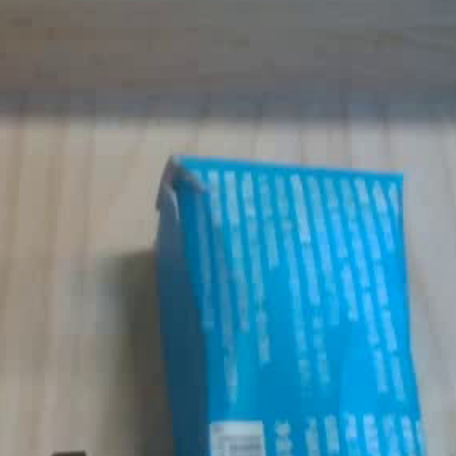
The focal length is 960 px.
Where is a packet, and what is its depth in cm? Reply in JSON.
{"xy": [300, 391], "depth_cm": 19.8}
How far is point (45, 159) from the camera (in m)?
0.287
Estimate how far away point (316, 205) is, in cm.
22.3
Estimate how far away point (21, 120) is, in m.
0.294
